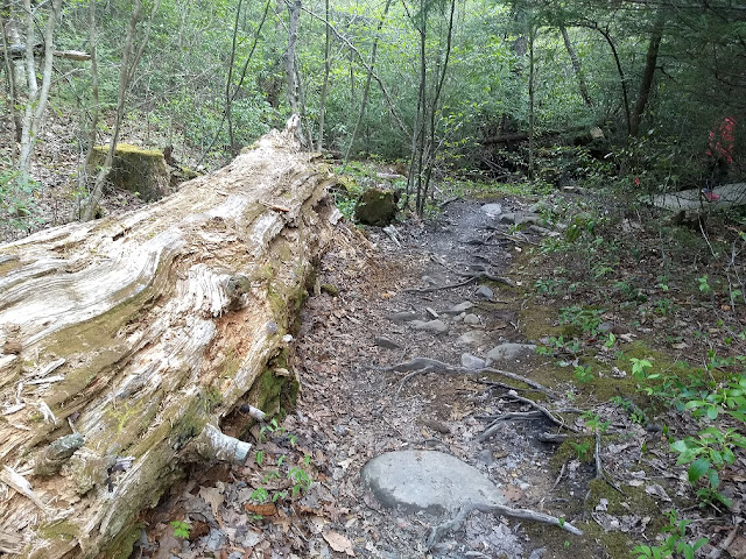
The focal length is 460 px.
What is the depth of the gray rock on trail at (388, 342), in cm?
569.5
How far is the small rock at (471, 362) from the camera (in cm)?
514.1
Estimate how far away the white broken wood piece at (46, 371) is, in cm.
230.3
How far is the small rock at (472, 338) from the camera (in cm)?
579.1
